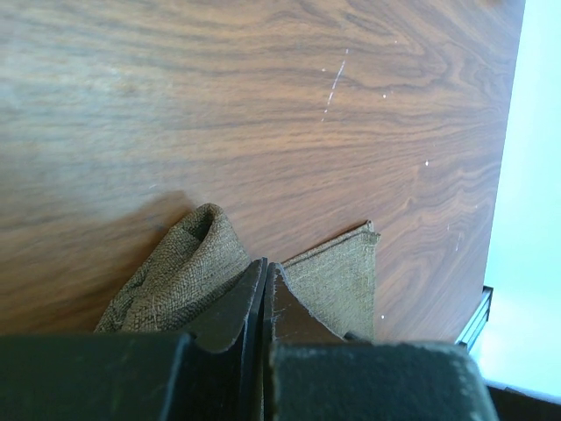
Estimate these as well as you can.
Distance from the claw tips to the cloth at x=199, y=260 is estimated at 0.041 m.
